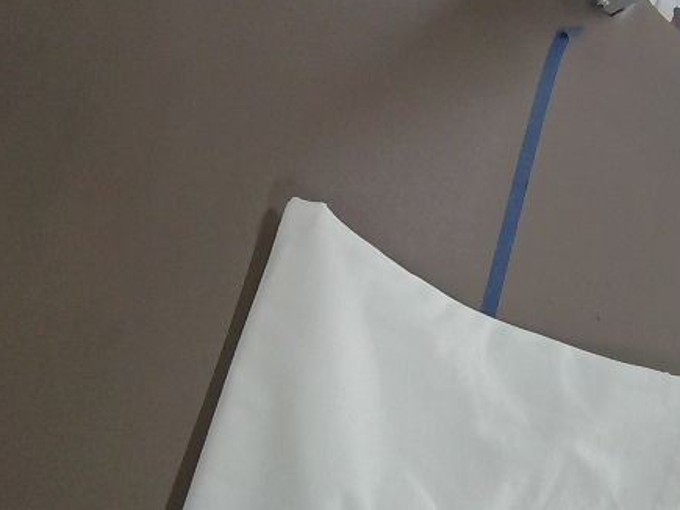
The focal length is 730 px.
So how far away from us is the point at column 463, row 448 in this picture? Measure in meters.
0.366 metres.
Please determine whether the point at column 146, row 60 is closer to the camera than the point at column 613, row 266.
Yes.
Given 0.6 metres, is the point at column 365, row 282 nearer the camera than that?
Yes.
